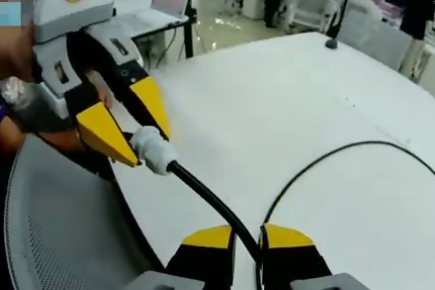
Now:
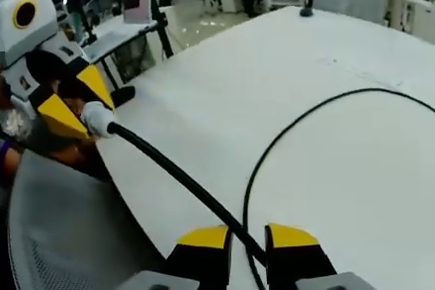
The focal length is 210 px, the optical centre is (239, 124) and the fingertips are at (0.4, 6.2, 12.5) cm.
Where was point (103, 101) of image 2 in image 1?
[159, 127]
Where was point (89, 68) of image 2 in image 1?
[147, 80]
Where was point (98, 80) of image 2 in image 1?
[155, 98]
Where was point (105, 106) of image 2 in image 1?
[161, 134]
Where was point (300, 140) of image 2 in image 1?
[313, 183]
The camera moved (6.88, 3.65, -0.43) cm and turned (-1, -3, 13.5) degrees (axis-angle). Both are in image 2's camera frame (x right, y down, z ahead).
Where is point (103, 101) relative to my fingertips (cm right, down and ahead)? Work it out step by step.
Match in image 1: (159, 127)
Lens distortion: too large to triangulate
Depth by eye ≈ 13.9 cm
Right of the camera ≈ -10.8 cm
Down from the camera ≈ -1.8 cm
Offset = (right, down, depth) - fingertips = (-10.8, -1.8, 13.9) - (0.4, 6.2, 12.5) = (-11.2, -8.0, 1.4) cm
If I closed now, would that point be between the fingertips? no
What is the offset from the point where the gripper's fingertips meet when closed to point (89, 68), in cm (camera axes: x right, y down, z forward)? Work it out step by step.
Match in image 1: (147, 80)
Lens distortion: too large to triangulate
Depth by eye ≈ 14.3 cm
Right of the camera ≈ -13.1 cm
Down from the camera ≈ -4.8 cm
Offset = (right, down, depth) - fingertips = (-13.1, -4.8, 14.3) - (0.4, 6.2, 12.5) = (-13.5, -11.0, 1.8) cm
If I closed now, would that point be between the fingertips? no
